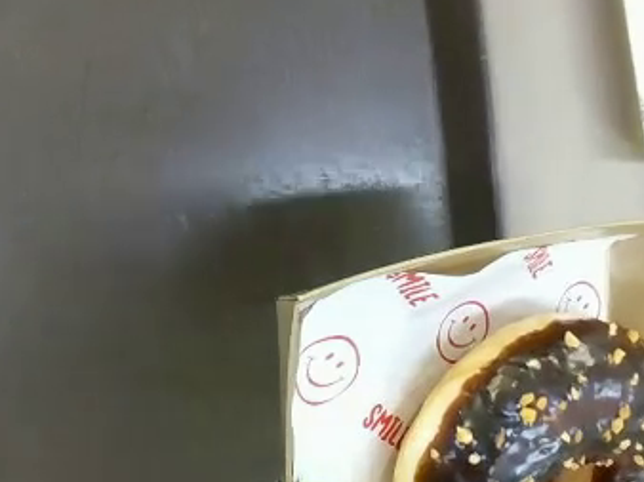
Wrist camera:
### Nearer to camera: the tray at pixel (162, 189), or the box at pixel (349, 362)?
That would be the box.

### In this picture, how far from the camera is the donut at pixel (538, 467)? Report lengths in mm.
Somewhere near 155 mm.

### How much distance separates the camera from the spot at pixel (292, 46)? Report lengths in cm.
Depth: 29.9 cm.

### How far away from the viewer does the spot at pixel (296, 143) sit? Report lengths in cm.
The camera is 30.3 cm from the spot at pixel (296, 143).

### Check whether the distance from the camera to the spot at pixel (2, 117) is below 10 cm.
no

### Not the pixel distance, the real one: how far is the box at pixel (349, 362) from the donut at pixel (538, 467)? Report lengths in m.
0.054 m or so.

